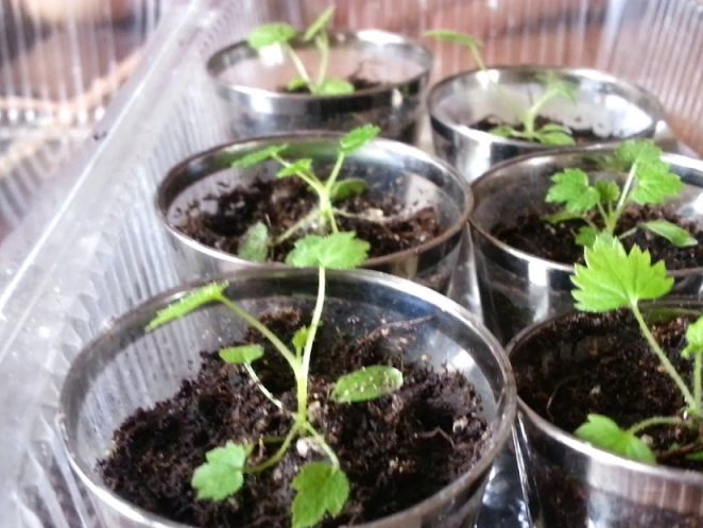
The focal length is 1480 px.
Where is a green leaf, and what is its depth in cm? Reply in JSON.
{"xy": [617, 276], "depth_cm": 24.1}
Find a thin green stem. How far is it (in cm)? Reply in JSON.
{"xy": [664, 358], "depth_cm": 23.7}
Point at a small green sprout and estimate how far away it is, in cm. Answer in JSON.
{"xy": [348, 389], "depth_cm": 23.6}
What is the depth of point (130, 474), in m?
0.225
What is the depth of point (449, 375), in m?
0.244
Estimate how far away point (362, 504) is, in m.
0.217
